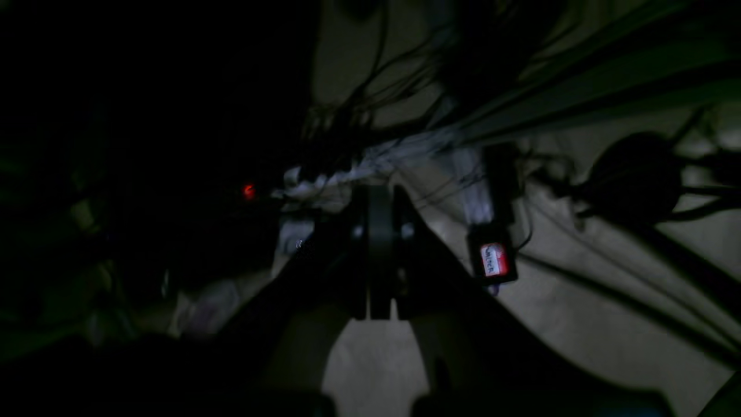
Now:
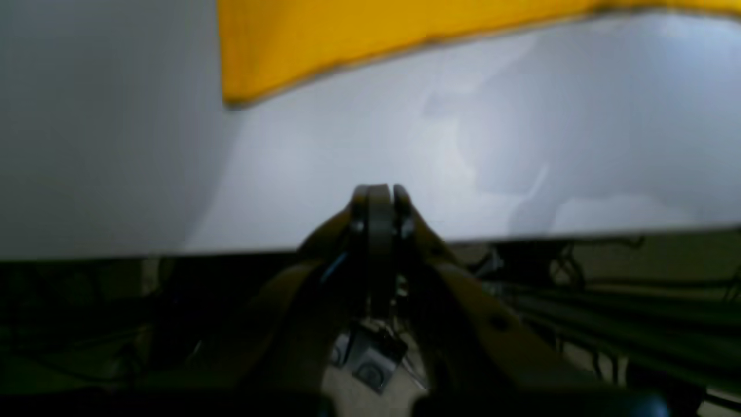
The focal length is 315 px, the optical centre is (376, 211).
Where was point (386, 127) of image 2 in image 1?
out of view
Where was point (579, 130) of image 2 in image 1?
out of view
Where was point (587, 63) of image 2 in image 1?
out of view
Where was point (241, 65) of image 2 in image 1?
out of view
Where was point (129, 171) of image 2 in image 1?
out of view
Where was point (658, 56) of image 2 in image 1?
out of view
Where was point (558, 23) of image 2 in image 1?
out of view
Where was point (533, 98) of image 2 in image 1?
out of view
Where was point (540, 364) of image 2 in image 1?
on the gripper
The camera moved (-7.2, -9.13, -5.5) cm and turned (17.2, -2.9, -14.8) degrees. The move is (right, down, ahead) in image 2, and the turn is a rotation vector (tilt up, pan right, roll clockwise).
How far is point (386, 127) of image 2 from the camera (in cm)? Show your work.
In image 1: out of view, so can't triangulate
Depth ≈ 18.0 cm
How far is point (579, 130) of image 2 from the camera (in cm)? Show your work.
In image 1: out of view, so can't triangulate
Depth ≈ 16.7 cm
